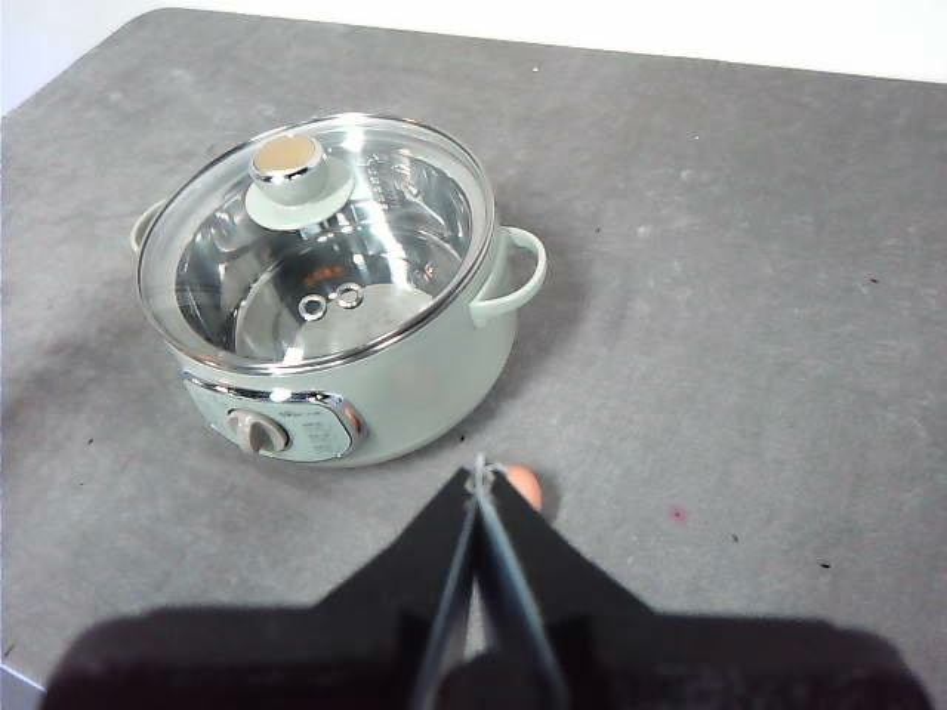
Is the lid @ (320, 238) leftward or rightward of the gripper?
Confirmed: left.
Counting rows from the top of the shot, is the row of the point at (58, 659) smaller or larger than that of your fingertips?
The row number is larger for the point at (58, 659).
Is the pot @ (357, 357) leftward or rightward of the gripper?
Confirmed: left.
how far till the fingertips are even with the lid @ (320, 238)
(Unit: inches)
The lid @ (320, 238): 15.8 in.
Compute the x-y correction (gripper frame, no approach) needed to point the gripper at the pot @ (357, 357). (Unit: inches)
It's 2.8 in left and 2.6 in down.
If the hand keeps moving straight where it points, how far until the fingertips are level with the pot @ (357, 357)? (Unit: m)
Roughly 0.237 m.
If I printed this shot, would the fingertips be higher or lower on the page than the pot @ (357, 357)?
In the shot, the fingertips appear lower than the pot @ (357, 357).
